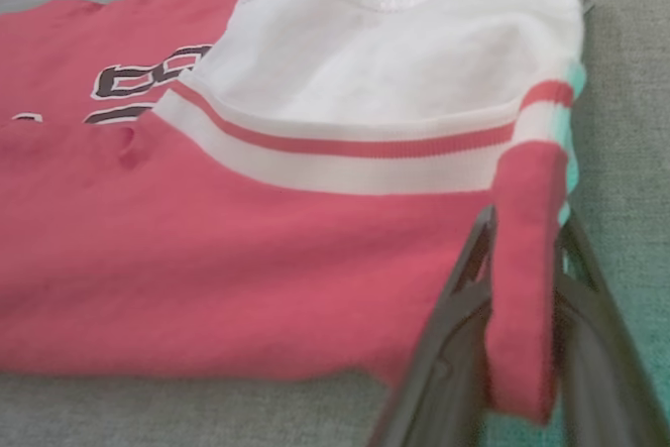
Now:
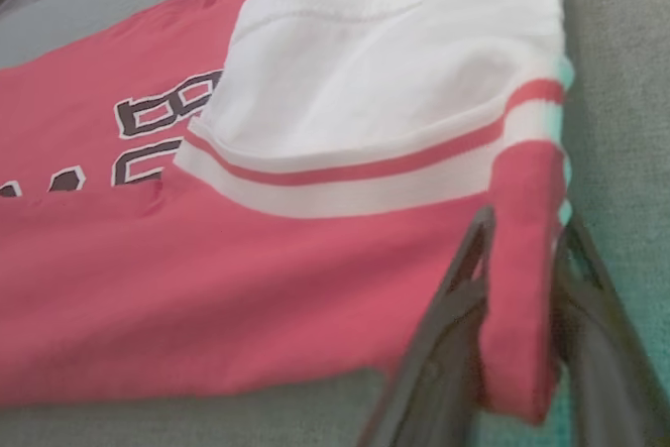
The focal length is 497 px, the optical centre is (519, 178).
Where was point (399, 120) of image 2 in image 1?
moved
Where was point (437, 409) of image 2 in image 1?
on the gripper
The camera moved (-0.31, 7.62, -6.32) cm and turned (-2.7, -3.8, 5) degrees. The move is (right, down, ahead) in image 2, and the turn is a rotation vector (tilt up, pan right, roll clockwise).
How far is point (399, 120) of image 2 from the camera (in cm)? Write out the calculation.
Match in image 1: it moved, so can't triangulate
Estimated depth: about 13.5 cm
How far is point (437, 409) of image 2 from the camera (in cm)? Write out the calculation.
Match in image 1: it moves with the camera, so can't triangulate
Estimated depth: about 6.3 cm
